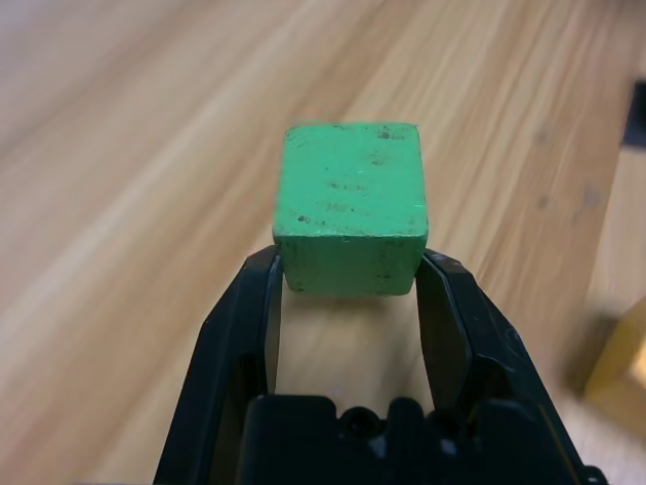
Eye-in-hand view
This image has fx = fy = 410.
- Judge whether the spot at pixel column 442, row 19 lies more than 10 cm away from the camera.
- yes
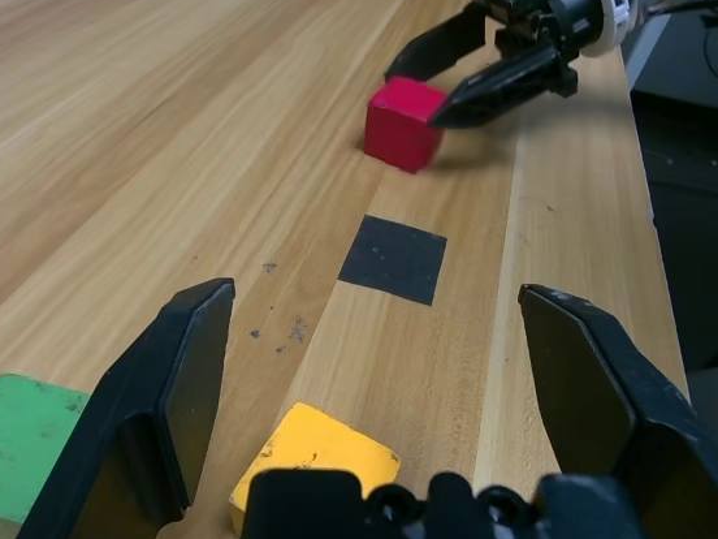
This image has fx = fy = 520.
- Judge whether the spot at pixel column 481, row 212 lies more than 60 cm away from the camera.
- no
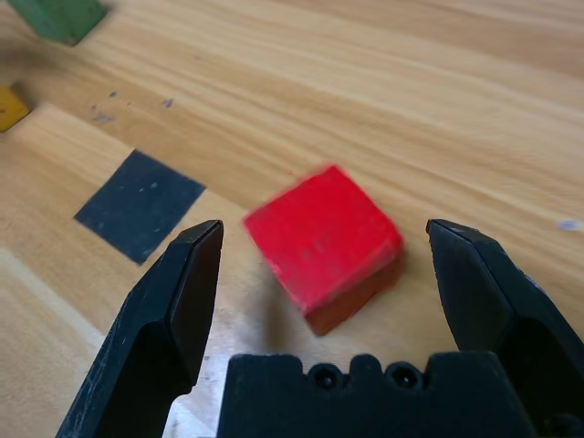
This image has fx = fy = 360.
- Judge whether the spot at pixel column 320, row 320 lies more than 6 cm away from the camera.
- yes
